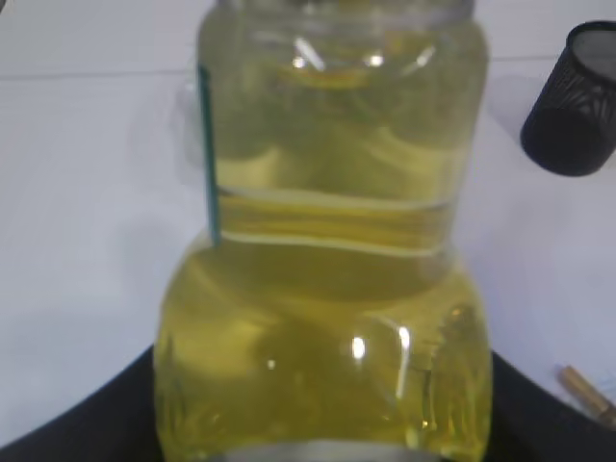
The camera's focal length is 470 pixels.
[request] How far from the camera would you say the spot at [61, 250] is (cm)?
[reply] 38.6 centimeters.
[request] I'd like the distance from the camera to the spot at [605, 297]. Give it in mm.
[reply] 367 millimeters, roughly.
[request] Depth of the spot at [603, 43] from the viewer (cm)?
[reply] Looks like 40.6 centimeters.
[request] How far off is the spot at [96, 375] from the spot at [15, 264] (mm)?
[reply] My estimate is 122 millimeters.
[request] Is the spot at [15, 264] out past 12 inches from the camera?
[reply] Yes.
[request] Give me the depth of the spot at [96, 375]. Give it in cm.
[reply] Roughly 33.0 centimeters from the viewpoint.
